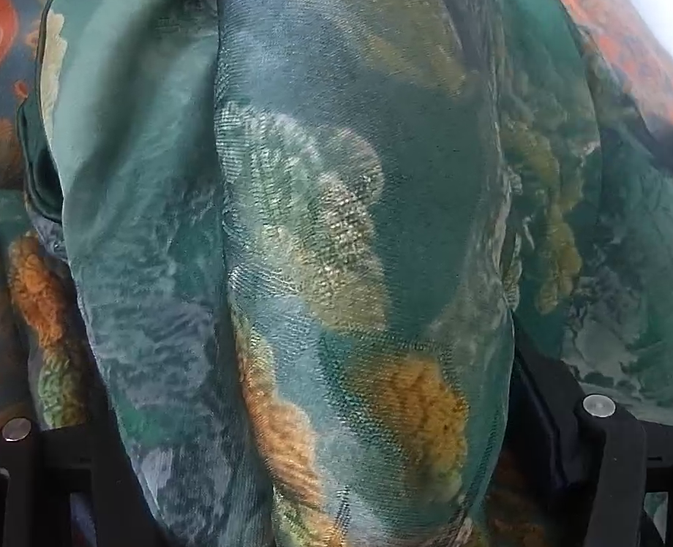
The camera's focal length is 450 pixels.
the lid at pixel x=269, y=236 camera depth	not in view
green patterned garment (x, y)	x=352, y=194
